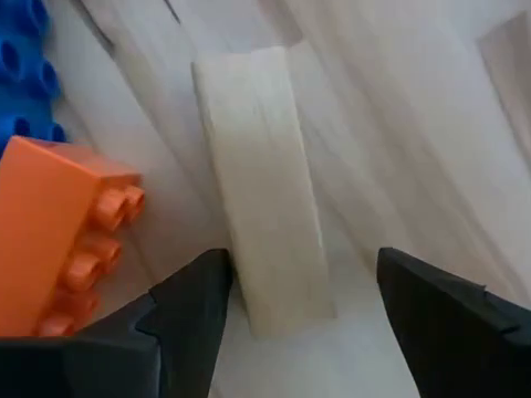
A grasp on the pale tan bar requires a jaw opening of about 2.4 cm.
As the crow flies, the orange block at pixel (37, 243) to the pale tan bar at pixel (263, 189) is 5.3 cm.
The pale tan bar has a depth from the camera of 9.5 cm.
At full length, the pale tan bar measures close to 7.6 cm.
